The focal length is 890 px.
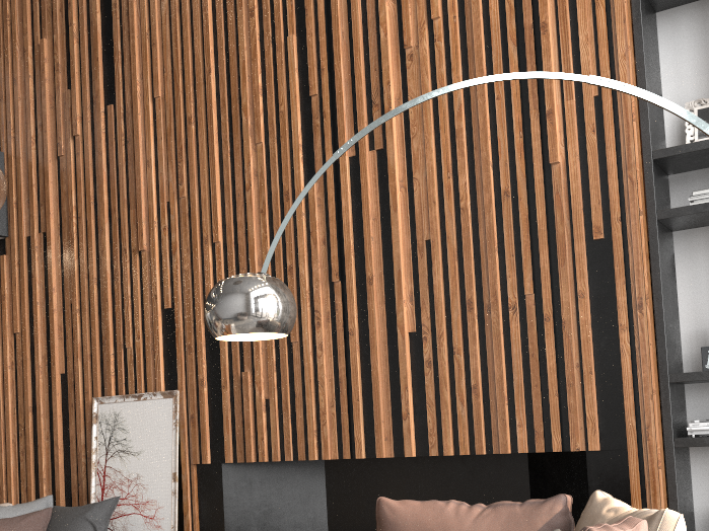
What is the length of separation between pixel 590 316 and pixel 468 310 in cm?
60

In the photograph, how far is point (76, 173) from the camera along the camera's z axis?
19.6ft

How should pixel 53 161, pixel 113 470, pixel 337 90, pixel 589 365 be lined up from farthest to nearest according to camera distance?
1. pixel 53 161
2. pixel 113 470
3. pixel 337 90
4. pixel 589 365

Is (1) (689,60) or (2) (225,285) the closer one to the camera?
(2) (225,285)

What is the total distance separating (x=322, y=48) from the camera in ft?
16.5

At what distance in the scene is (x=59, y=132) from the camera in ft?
19.9

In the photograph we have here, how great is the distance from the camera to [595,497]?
3.02 meters

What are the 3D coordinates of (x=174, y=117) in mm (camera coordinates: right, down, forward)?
(-1101, -899, 5572)

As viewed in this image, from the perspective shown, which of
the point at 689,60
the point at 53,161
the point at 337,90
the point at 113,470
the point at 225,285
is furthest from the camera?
the point at 53,161

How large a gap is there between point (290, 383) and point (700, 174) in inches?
91.8

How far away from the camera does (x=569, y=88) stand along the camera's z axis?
4252 millimetres

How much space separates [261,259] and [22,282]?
204cm

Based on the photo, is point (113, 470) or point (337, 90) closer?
point (337, 90)

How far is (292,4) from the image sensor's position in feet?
17.0

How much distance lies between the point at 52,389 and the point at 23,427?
1.36 feet

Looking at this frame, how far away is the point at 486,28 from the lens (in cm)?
455

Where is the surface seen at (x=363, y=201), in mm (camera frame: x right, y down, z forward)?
(46, -331, 4746)

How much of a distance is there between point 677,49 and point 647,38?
0.83ft

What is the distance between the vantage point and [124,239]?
18.5 feet

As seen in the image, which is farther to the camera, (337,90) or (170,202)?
(170,202)

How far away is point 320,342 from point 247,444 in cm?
74

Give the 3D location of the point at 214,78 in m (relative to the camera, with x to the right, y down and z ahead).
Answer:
(-0.83, -1.10, 5.43)

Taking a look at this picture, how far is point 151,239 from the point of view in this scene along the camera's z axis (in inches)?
217
